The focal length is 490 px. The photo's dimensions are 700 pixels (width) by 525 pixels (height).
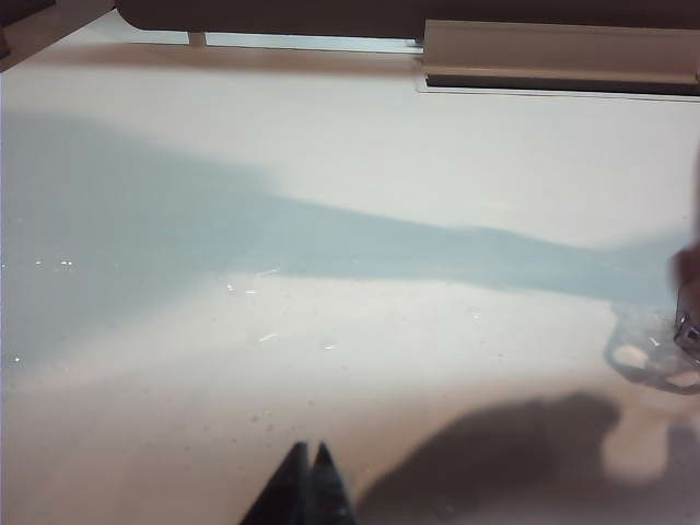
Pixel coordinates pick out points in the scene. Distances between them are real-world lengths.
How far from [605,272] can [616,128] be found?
0.879 feet

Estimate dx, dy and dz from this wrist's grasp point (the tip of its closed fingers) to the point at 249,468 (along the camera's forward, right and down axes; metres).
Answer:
(0.126, -0.039, 0.053)

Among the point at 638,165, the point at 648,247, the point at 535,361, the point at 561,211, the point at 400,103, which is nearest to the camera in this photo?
the point at 535,361

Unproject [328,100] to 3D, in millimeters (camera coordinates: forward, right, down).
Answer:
(576, -35, -190)

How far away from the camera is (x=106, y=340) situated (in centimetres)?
27.8

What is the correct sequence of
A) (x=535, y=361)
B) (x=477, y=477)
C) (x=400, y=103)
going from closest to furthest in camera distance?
1. (x=477, y=477)
2. (x=535, y=361)
3. (x=400, y=103)

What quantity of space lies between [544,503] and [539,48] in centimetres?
62.4

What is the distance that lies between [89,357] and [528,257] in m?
0.279

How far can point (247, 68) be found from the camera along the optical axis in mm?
656

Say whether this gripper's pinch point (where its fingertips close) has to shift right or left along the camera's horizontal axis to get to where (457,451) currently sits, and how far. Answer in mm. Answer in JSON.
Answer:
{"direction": "right", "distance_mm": 54}

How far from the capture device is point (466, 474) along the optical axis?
0.723 ft

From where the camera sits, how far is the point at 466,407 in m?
0.247

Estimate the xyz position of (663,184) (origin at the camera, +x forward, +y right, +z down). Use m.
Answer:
(0.432, 0.263, -0.069)

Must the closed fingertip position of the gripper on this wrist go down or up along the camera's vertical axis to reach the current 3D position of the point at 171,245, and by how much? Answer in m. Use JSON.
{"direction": "up", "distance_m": 0.051}

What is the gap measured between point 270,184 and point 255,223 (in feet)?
0.198

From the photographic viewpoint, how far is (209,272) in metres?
0.325

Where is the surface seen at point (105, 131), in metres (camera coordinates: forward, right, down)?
(0.492, -0.250, -0.130)

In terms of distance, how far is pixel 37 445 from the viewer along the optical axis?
0.744 ft

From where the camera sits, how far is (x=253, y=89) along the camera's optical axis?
0.597 meters

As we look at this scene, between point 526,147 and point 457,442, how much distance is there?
344 mm

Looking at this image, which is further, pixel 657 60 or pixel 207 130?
pixel 657 60

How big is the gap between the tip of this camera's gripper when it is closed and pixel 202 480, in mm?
146

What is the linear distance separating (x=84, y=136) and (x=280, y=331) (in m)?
0.339

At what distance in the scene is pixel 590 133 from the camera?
51.6cm

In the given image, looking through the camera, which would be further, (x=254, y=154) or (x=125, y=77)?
(x=125, y=77)

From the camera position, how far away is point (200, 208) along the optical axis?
1.270ft
